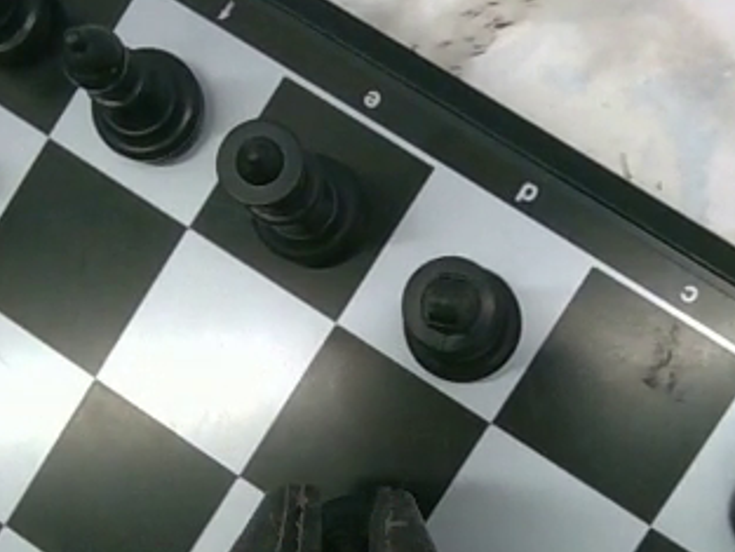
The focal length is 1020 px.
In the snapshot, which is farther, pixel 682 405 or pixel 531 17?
pixel 531 17

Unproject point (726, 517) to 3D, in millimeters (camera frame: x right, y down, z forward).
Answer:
(59, 40, 164)

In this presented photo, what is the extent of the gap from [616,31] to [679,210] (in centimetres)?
3.5

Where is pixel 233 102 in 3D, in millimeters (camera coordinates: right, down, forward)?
(-23, -30, 185)

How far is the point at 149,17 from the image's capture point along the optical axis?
189 mm

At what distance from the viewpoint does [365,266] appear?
177mm

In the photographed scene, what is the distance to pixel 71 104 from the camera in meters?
0.19

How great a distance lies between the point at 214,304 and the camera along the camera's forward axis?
0.18 meters

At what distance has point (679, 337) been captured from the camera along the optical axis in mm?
168

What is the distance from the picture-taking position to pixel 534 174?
175 mm

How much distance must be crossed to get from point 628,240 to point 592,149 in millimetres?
26

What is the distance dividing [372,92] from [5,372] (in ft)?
0.27

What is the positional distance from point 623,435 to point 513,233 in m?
0.04

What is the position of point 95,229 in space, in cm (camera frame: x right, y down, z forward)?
(-4.9, -0.8, 18.5)

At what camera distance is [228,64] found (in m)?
0.19

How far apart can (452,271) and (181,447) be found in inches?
2.67

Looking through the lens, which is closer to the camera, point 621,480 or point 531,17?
point 621,480

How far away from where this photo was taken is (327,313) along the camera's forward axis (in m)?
0.18

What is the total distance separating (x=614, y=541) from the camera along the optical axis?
166mm
